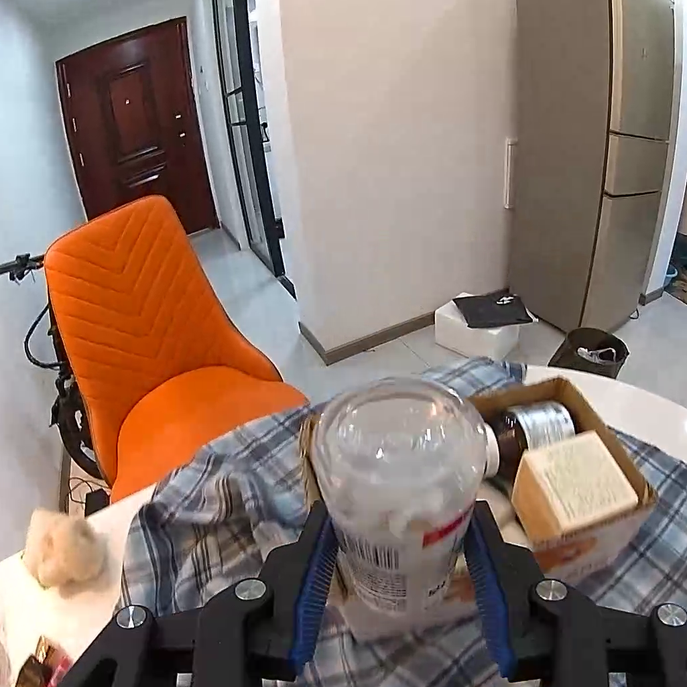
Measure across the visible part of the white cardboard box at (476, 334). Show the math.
Real size ≈ 34.2 cm
Edge pixels: (435, 319), (513, 348)
Size in the image = sqrt((513 - 435)^2 + (348 - 319)^2) = 83 px
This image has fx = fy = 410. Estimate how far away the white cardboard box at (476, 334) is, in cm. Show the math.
Depth = focal length * real size / size in the image = 410 * 34.2 / 83 = 168.9 cm
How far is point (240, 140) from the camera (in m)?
2.107
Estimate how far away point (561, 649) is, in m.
0.061
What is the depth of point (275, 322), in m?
2.036
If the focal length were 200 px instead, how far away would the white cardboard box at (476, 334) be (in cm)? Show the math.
Depth = focal length * real size / size in the image = 200 * 34.2 / 83 = 82.4 cm
